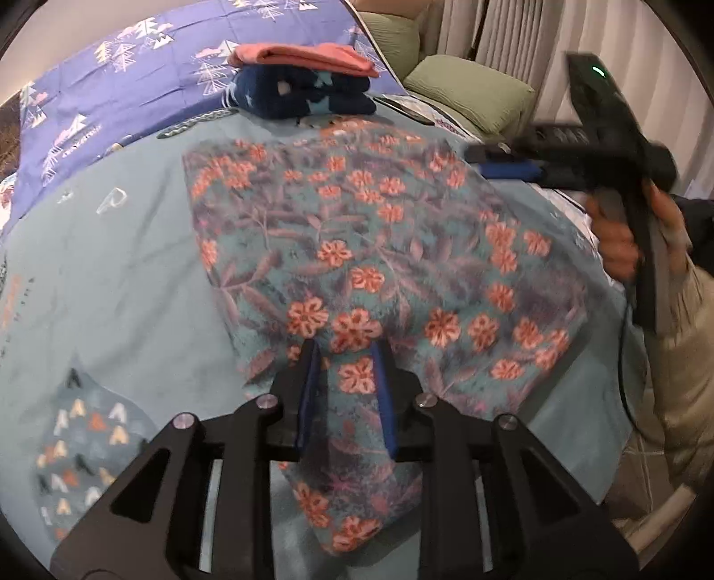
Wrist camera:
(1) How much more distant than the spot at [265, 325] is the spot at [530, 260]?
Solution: 0.03 m
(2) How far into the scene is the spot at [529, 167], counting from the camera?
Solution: 0.17 m
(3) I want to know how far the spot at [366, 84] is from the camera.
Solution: 0.34 m
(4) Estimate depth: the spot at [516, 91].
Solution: 0.67 m
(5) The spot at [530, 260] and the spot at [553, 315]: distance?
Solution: 0.04 m
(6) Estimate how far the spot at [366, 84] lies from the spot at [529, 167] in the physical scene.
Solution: 0.29 m
